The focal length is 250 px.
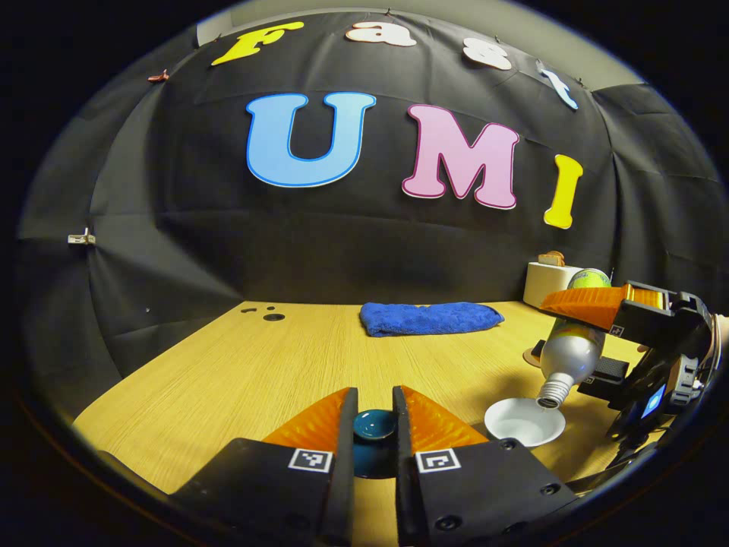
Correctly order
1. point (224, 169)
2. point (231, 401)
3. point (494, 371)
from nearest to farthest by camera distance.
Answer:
point (231, 401) → point (494, 371) → point (224, 169)

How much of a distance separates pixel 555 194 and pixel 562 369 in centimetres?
81.0

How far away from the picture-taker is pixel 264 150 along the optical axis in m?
0.503

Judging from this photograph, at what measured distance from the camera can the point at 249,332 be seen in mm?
465

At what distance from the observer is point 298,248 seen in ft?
2.038

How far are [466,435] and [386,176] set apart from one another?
62.3cm

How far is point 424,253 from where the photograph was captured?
0.656 metres

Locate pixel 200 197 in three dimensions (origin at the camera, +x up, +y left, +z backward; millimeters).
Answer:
(233, 448, -515)

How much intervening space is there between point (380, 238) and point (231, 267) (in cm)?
43.3

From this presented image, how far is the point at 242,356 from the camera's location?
353 mm

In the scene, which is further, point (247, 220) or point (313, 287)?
point (313, 287)

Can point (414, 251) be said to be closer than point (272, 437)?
No

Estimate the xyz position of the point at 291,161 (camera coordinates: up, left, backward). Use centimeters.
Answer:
(31.8, 18.5, -52.6)

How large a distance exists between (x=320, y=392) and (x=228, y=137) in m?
0.697

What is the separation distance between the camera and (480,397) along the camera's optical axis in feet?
0.838

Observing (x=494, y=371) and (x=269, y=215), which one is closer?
(x=494, y=371)

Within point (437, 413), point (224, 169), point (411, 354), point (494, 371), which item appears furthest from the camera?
point (224, 169)

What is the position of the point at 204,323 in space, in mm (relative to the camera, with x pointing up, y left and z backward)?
(-164, 475, -586)

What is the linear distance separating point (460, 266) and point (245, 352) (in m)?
0.615

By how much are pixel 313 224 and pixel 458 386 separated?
1.721ft

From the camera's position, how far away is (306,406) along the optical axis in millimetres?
246

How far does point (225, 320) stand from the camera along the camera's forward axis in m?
0.524

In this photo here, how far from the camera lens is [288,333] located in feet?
1.574
